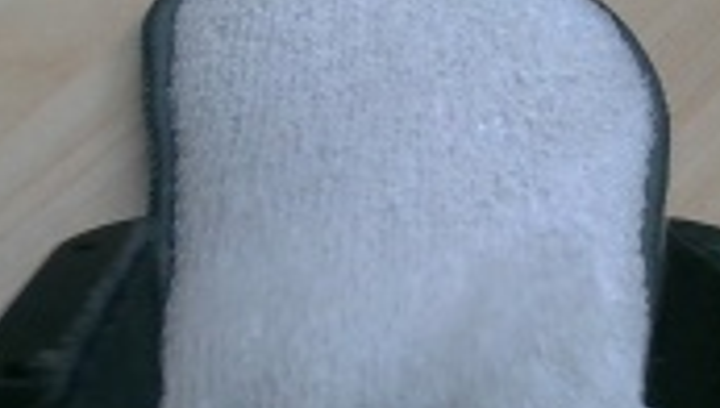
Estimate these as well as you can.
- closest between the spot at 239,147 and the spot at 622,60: The spot at 239,147
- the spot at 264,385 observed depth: 12.0cm
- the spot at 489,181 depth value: 15.6cm
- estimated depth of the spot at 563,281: 14.1cm
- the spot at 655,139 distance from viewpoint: 17.4cm
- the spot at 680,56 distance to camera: 20.1cm
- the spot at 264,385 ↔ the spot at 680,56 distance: 12.9cm
